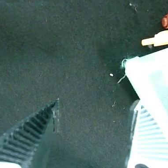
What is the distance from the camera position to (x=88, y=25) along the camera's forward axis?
7.48 inches

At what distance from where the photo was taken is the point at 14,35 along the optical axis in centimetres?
19.3

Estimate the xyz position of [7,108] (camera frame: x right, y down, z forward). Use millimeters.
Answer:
(-81, 26, 211)

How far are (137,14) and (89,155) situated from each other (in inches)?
6.00

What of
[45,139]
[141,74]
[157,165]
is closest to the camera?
[157,165]

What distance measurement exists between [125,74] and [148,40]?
39mm

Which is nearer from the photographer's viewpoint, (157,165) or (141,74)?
(157,165)

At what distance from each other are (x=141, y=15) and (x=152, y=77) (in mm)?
60

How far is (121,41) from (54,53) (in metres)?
0.066

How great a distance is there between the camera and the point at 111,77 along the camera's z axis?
0.201m

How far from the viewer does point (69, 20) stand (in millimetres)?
189

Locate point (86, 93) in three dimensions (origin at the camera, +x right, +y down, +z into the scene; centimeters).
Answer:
(0.2, 0.9, 20.5)

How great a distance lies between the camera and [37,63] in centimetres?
19.9

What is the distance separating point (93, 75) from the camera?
0.659ft

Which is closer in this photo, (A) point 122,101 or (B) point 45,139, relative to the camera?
(B) point 45,139

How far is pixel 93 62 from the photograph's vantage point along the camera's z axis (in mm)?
198

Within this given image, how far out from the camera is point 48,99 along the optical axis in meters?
0.207

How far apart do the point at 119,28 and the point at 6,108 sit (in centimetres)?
14.2

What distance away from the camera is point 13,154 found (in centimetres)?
8.7

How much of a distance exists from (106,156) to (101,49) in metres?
0.115

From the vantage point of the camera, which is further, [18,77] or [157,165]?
[18,77]

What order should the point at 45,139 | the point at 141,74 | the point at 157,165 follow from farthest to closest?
the point at 141,74, the point at 45,139, the point at 157,165

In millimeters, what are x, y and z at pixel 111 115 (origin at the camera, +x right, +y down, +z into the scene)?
(29, 32, 210)
